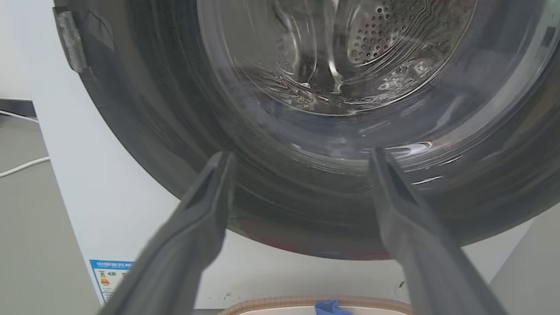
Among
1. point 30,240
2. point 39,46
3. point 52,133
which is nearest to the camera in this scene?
point 39,46

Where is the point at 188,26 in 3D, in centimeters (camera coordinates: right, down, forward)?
(-7.9, -11.3, 29.1)

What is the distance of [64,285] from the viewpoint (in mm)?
604

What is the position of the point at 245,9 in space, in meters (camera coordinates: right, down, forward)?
(-0.033, -0.136, 0.306)

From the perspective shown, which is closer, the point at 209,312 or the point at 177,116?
the point at 177,116

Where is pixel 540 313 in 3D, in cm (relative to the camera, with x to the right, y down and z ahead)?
(48.6, 29.7, 59.0)

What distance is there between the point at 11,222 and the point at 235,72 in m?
0.64

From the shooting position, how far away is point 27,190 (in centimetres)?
78.0

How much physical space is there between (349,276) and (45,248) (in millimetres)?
552

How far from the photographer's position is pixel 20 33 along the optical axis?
0.945ft

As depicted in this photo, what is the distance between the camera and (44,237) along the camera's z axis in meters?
0.68

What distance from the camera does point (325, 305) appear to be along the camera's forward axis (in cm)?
42.3

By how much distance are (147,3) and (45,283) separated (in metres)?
0.56

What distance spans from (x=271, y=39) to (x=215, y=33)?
0.182 feet

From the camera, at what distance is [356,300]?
0.43 metres

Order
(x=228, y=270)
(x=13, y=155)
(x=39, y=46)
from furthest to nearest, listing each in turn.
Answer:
(x=13, y=155) > (x=228, y=270) > (x=39, y=46)

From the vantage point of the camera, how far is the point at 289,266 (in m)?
0.48

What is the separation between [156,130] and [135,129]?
0.02 metres

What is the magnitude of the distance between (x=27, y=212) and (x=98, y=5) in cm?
64.9

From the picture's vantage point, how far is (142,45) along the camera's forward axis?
27.5 centimetres

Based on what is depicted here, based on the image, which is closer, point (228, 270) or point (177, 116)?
point (177, 116)

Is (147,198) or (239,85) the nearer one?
(239,85)

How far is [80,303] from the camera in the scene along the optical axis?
1.899ft
